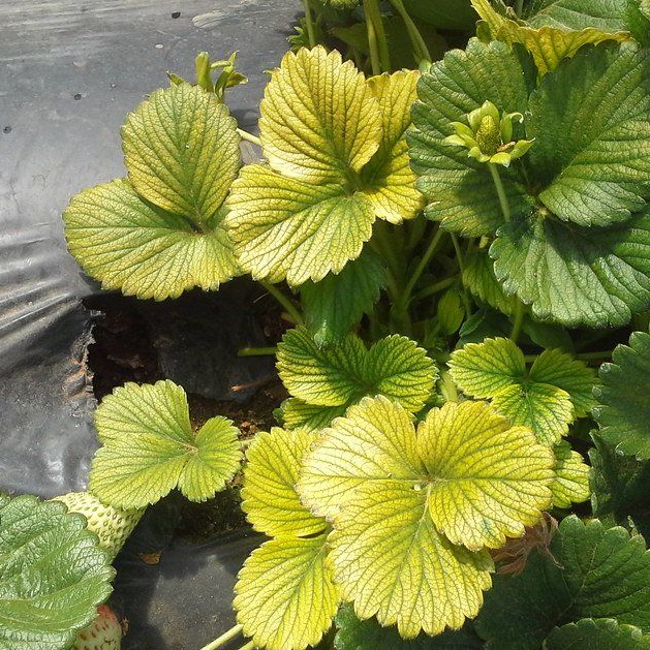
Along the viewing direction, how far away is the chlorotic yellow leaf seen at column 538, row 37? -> 37.9 cm
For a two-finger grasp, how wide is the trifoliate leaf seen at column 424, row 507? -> 7.7 cm
